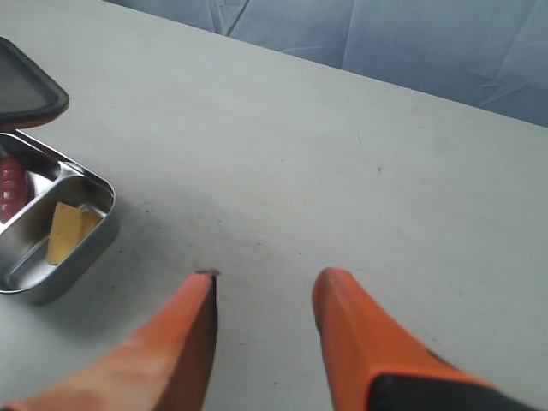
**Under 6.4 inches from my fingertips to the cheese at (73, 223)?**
No.

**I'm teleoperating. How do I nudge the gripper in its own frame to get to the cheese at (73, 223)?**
Left: 8.4 inches, down: 4.9 inches, forward: 12.6 inches.

